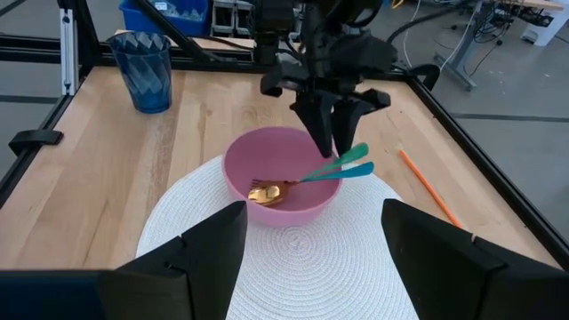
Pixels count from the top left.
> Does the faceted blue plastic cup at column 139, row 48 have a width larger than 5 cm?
yes
